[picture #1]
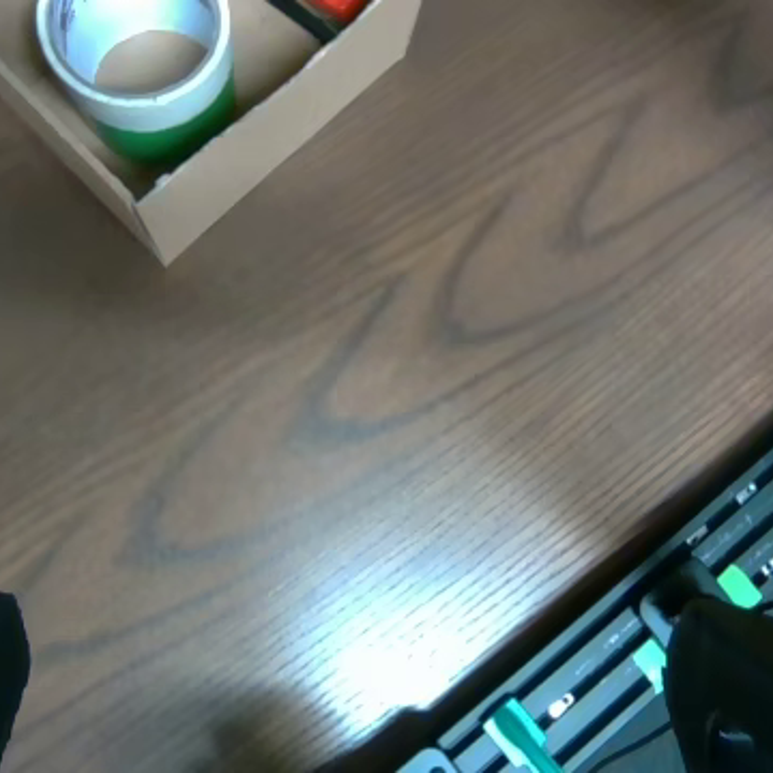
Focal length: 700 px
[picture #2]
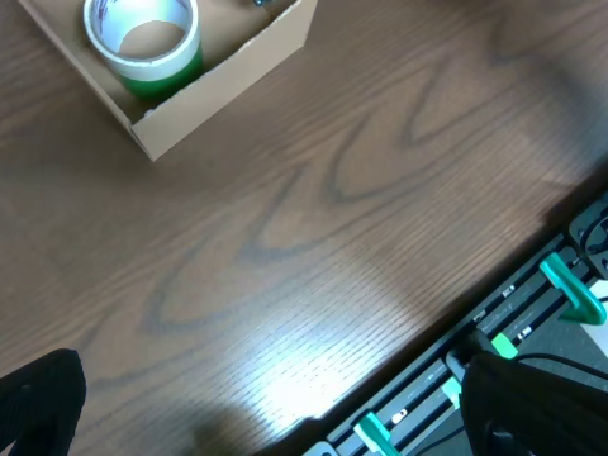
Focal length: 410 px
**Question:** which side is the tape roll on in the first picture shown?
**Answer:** left

